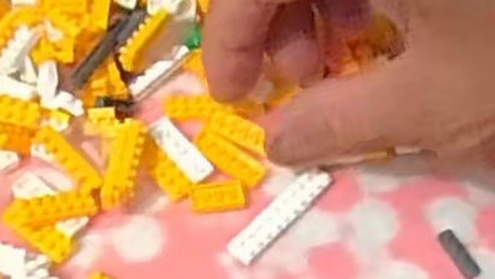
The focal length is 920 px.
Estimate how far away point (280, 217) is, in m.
0.272
